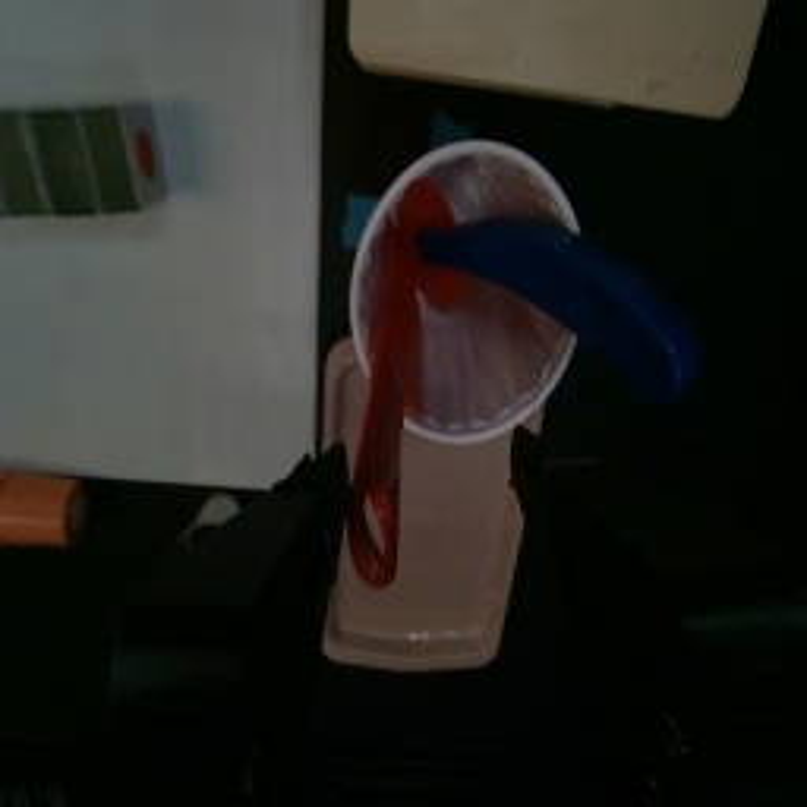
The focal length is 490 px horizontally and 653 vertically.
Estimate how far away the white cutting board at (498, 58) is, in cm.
18.0
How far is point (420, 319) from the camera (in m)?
0.285
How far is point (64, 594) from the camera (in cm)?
37.2
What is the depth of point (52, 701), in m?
0.410
